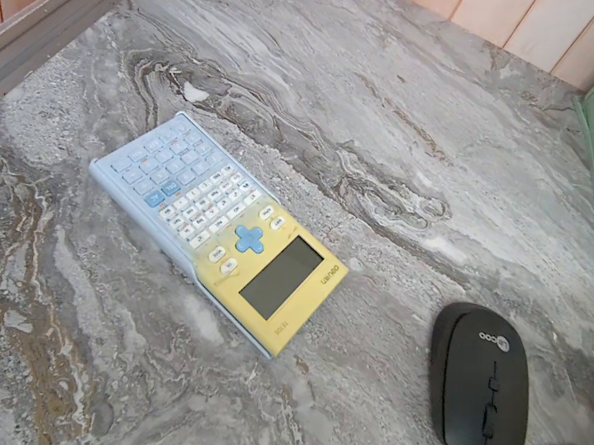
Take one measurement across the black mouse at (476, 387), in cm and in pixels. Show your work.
Physical size: about 5.8 cm
Opposite edges: (430, 387), (527, 387)
Apparent size = 527 - 430 = 97 px
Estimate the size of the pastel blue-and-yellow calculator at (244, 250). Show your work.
Physical size: about 15.6 cm
Opposite edges: (134, 141), (310, 315)
Apparent size = sqrt((310 - 134)^2 + (315 - 141)^2) = 247 px
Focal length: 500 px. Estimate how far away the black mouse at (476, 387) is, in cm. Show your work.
Depth = focal length * physical size / apparent size = 500 * 5.8 / 97 = 29.9 cm
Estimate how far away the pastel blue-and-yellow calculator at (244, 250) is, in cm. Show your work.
Depth = focal length * physical size / apparent size = 500 * 15.6 / 247 = 31.6 cm
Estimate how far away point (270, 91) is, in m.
0.426
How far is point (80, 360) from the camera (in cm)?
25.9
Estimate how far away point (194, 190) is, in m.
0.321
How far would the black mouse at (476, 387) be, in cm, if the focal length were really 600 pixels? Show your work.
Depth = focal length * physical size / apparent size = 600 * 5.8 / 97 = 35.9 cm
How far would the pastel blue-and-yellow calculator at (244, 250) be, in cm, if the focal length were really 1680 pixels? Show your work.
Depth = focal length * physical size / apparent size = 1680 * 15.6 / 247 = 106.1 cm
